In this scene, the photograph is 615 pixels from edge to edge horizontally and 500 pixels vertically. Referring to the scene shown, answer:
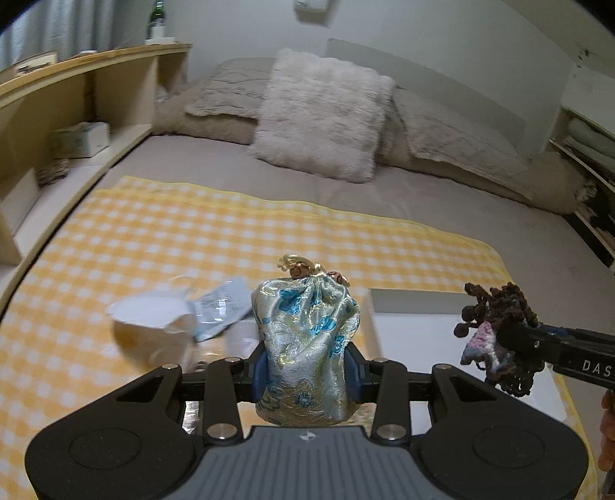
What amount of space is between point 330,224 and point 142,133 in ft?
2.145

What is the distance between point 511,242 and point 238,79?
100.1 cm

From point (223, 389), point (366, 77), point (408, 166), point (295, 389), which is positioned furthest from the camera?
point (408, 166)

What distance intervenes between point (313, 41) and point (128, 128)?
0.788m

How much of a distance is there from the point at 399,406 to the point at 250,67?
1050mm

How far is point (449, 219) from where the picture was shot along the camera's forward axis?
0.726 m

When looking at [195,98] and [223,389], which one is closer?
[223,389]

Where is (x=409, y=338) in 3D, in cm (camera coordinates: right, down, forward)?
(15.5, 9.1, 40.9)

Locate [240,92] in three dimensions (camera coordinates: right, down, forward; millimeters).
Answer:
(-201, -566, 728)

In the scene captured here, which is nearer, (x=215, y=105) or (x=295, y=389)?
(x=295, y=389)

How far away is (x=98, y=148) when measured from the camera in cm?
56.4

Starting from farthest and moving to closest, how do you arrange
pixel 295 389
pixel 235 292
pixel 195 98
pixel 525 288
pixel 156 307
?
pixel 195 98 > pixel 525 288 > pixel 235 292 > pixel 156 307 > pixel 295 389

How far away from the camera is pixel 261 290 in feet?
0.437

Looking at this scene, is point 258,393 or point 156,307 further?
point 156,307

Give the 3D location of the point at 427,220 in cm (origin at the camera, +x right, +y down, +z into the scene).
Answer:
(31.2, -14.8, 68.6)

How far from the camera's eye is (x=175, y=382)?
79mm

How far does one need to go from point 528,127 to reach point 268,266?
1666 mm

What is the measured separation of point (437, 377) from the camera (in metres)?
0.082

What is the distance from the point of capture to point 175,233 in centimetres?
46.2

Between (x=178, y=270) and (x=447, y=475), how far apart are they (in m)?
0.434

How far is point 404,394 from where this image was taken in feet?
0.242

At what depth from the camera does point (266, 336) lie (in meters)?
0.120

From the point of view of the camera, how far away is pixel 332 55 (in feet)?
3.015
